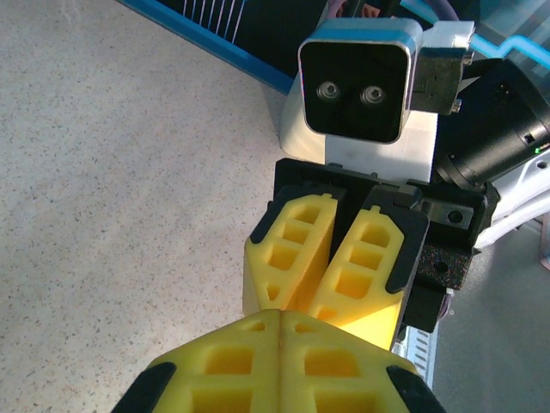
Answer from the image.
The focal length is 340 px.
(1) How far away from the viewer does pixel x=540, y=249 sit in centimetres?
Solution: 64.3
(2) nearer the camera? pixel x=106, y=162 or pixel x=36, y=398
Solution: pixel x=36, y=398
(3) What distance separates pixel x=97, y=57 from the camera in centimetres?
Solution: 51.9
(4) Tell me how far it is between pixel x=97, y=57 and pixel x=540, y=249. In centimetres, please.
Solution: 86.6
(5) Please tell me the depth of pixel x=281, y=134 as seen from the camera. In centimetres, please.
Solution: 55.3
